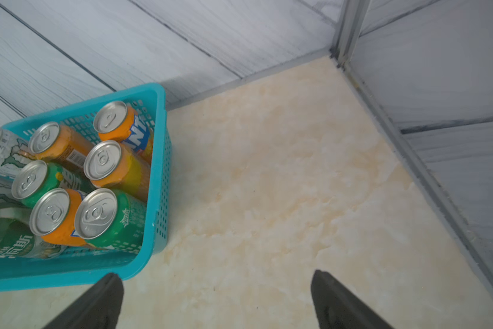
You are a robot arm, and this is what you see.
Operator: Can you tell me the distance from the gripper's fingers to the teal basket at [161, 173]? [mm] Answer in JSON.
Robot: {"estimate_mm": 178}
